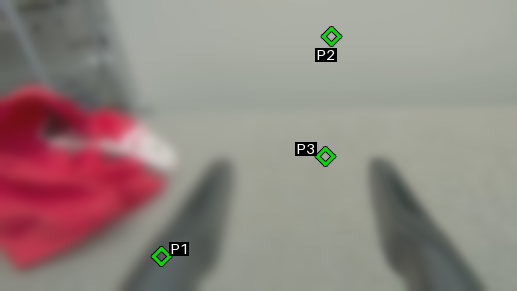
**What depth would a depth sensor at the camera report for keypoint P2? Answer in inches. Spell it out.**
twenty-four inches

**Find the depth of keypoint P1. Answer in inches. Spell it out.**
three inches

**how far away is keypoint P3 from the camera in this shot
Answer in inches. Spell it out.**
fourteen inches

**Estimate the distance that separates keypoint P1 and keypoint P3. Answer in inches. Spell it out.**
twelve inches

